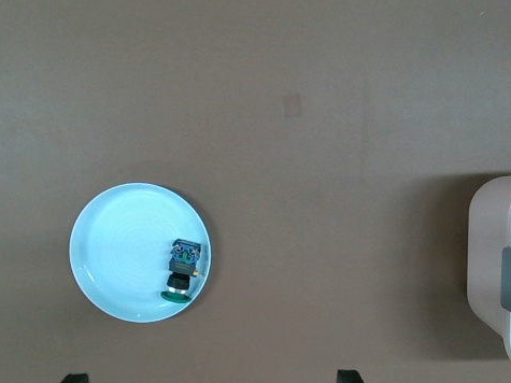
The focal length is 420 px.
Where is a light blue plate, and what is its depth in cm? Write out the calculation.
Location: (125, 232)
Edges: (70, 252), (210, 252)
Apparent size = 210 − 70 = 140 px
Physical size ≈ 18.4 cm
Distance from the camera = focal length × physical size ÷ apparent size = 420 × 18.4 ÷ 140 = 55.2 cm
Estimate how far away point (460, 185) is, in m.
0.542
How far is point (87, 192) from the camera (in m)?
0.551
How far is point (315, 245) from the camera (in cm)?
55.5
